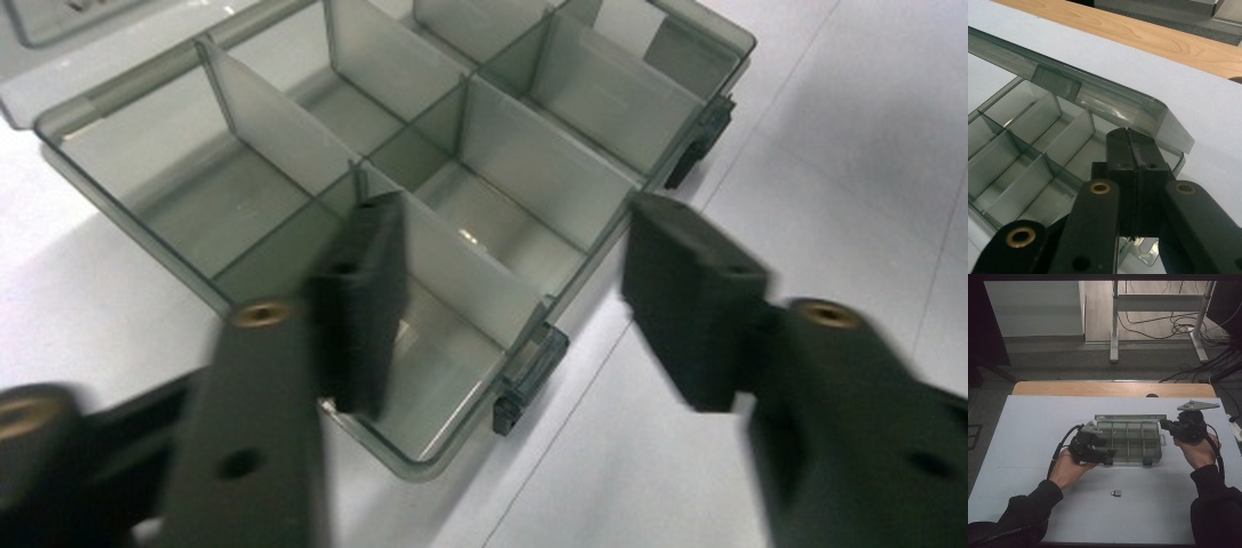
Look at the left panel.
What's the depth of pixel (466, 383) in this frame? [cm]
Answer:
That's 15.1 cm.
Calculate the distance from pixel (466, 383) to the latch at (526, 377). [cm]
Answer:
approx 3.7 cm
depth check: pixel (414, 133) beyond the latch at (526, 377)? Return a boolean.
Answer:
True
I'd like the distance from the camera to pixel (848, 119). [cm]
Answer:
It's roughly 24.1 cm from the lens.
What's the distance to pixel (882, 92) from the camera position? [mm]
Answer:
I'd estimate 256 mm.
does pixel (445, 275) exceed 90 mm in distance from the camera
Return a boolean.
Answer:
True
